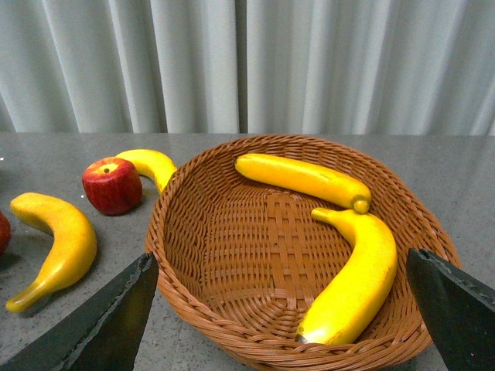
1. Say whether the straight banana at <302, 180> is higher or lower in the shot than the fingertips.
Higher.
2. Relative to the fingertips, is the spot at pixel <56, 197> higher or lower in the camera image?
Higher.
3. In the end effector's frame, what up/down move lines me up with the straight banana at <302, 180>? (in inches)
4.5 down
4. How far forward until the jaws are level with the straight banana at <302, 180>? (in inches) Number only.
10.4
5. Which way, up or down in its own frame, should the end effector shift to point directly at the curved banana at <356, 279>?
down
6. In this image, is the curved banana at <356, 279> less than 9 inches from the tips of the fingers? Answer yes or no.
Yes.
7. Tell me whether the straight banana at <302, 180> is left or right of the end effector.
right
